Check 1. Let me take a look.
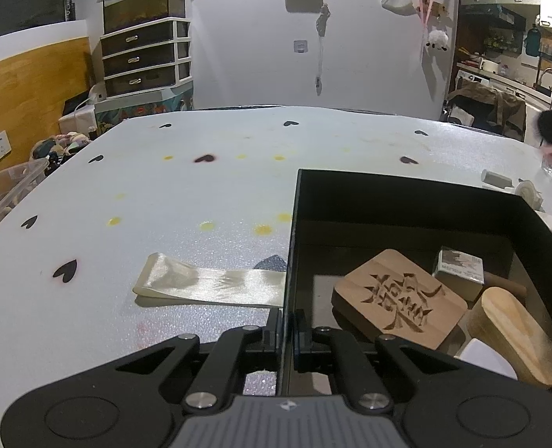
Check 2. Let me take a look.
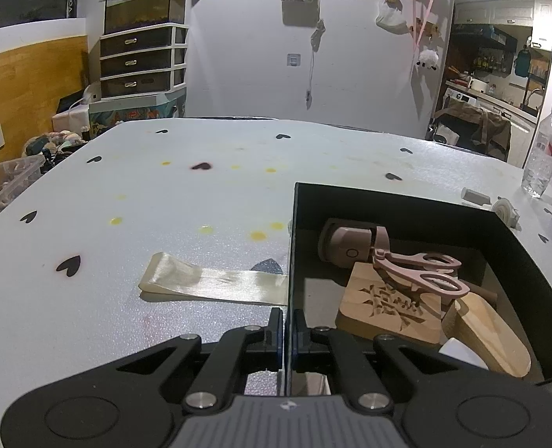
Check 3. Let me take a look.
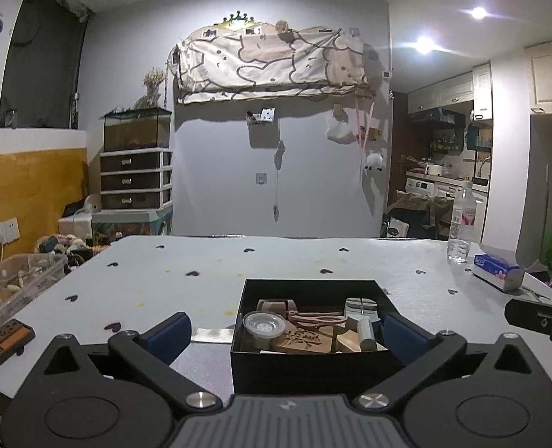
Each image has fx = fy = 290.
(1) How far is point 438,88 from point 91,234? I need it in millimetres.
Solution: 3332mm.
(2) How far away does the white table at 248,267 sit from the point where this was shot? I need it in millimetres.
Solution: 651mm.
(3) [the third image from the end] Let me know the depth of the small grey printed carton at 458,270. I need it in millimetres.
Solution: 181mm.
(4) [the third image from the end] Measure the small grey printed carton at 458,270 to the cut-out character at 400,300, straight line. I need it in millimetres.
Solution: 60mm.
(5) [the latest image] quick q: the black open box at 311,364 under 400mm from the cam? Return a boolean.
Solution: True
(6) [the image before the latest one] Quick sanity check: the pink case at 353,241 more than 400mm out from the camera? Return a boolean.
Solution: False
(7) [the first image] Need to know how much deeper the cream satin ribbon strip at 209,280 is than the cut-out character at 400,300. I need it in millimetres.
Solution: 45mm.
